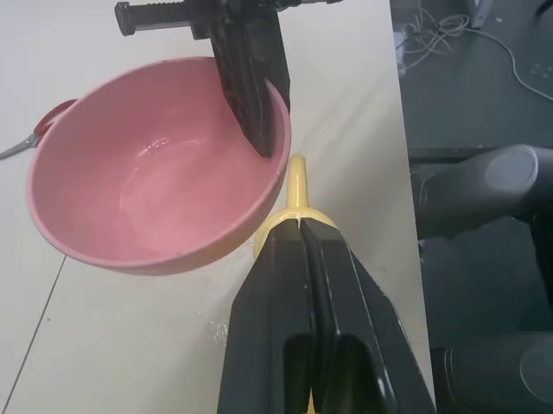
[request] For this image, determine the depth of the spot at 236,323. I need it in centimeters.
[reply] The spot at 236,323 sits about 6.1 cm away.
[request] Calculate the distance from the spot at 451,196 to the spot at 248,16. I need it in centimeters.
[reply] I'd say 40.4 cm.
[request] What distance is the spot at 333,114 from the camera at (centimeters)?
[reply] I'd say 43.2 cm.
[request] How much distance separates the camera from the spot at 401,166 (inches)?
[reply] Depth: 15.4 in.
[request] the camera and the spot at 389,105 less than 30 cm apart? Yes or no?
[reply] no
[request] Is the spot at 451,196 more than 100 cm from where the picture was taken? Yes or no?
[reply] no
